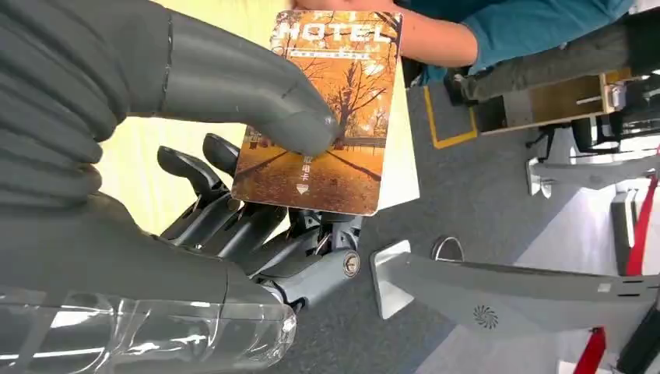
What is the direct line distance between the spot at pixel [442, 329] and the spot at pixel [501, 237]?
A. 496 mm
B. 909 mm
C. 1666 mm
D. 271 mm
B
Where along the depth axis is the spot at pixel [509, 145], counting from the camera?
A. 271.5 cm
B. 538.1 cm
A
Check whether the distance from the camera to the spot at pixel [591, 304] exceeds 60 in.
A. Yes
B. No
B
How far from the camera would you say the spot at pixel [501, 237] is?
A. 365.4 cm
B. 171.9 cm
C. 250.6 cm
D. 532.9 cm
C
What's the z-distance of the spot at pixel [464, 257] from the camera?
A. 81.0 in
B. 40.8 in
A
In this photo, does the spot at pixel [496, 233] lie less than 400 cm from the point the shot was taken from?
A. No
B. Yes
B
